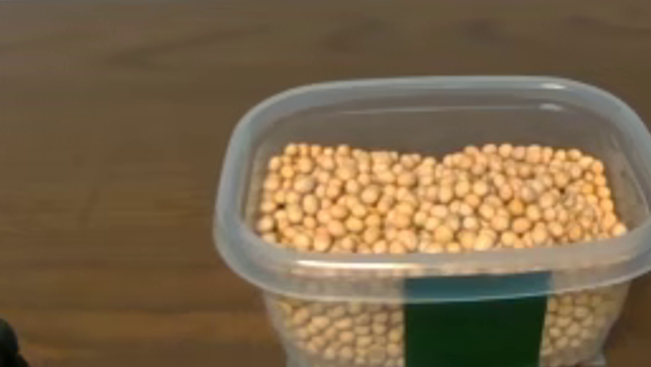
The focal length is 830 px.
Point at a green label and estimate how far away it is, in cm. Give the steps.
Pixel: (469, 332)
Opposite edges: (406, 332), (540, 332)
Apparent size = 540 − 406 = 134 px
Actual size ≈ 4.5 cm
Depth = focal length × actual size / apparent size = 830 × 4.5 / 134 = 27.9 cm
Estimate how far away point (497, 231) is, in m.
0.297
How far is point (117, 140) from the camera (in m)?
0.443
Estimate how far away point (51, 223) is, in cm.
38.3
